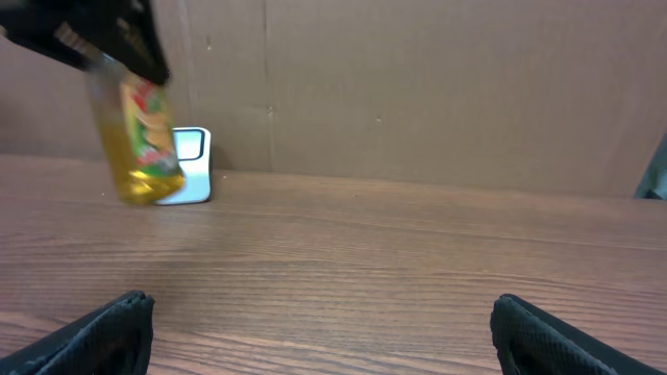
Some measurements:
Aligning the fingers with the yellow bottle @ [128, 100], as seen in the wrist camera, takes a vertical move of 2.4 cm up.
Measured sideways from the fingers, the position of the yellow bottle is 15.5 cm to the left.
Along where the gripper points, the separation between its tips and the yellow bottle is 18.7 cm.
